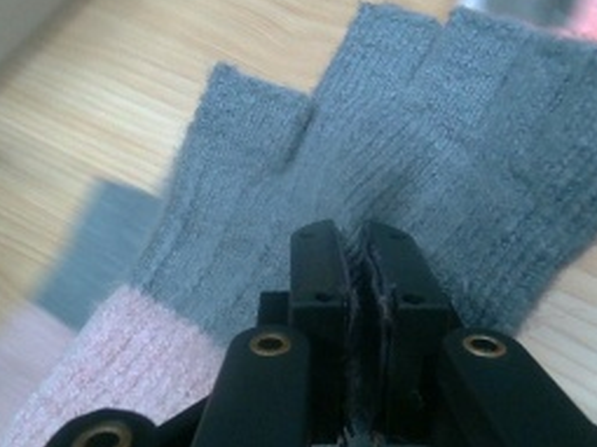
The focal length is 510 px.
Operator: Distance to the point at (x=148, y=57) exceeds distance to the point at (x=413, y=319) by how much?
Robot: roughly 21.2cm
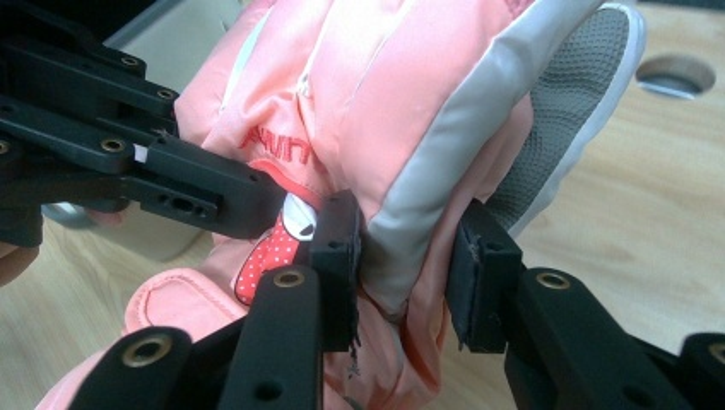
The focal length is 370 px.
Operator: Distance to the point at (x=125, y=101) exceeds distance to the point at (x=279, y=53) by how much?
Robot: roughly 3.4cm
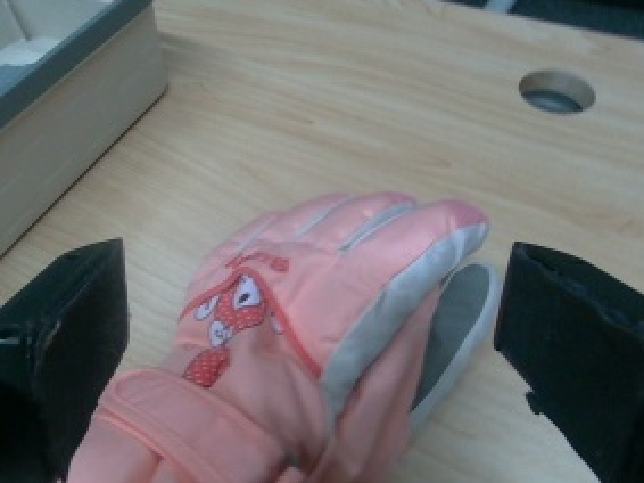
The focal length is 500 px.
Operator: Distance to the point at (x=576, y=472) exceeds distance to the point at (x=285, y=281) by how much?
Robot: roughly 4.6cm
